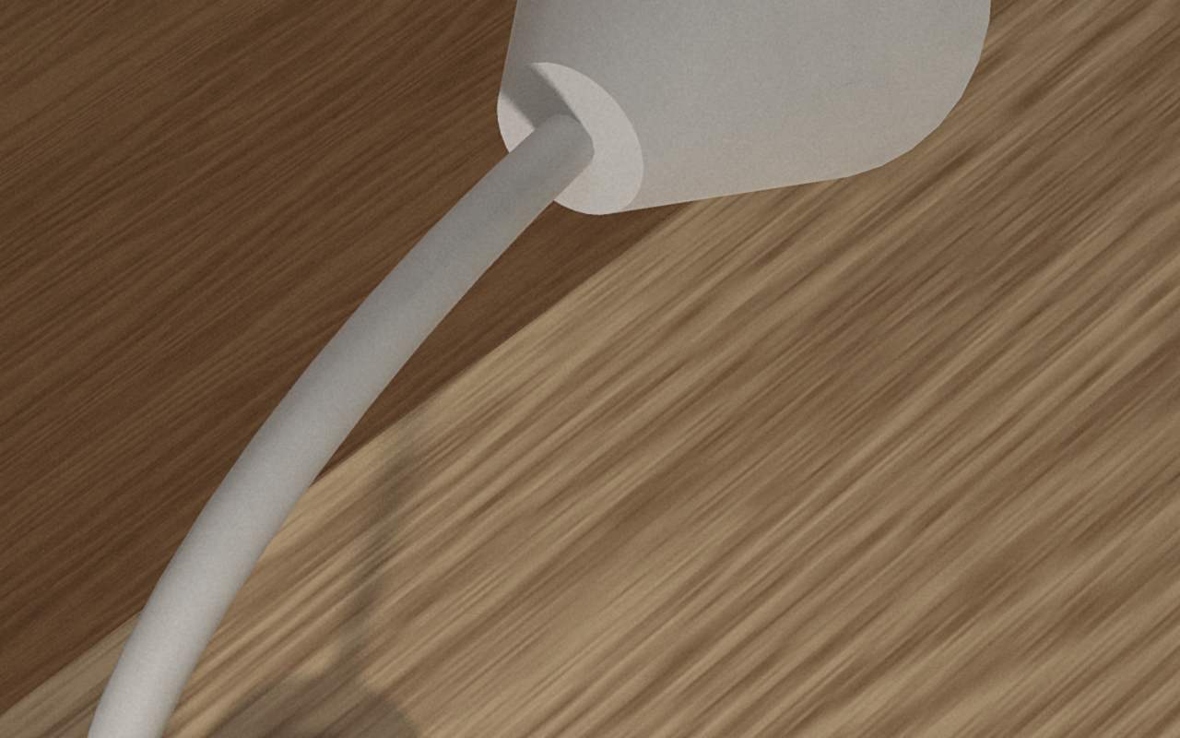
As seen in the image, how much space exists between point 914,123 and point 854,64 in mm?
41

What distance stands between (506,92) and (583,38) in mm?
24

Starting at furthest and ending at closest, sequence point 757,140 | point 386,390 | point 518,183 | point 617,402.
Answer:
point 386,390 → point 617,402 → point 757,140 → point 518,183

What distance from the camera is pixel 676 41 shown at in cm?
27.0

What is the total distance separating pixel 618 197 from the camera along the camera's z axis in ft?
0.94

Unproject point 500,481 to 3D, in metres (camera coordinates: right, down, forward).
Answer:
(-0.048, 0.059, 0.652)

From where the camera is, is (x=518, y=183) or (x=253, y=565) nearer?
(x=253, y=565)

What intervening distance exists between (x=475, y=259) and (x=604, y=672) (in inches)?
16.18

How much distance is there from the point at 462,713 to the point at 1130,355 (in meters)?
0.40

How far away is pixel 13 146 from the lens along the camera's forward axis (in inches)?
58.50

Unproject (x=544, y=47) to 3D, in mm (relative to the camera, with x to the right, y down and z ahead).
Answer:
(-10, -71, 274)

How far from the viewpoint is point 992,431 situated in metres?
0.66

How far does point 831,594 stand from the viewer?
63.5 centimetres

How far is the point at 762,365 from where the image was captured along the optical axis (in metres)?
0.67

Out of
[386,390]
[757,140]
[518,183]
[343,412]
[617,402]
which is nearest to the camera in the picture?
[343,412]

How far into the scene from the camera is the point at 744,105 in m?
0.28

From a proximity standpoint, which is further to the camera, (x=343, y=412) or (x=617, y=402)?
(x=617, y=402)

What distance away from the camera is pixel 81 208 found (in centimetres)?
146.3

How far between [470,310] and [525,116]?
1147 mm

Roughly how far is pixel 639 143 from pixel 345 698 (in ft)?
1.42

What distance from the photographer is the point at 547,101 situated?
279 millimetres

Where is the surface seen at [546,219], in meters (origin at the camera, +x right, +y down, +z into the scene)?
(-0.052, -0.177, 1.458)

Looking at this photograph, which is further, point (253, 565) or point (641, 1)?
point (641, 1)
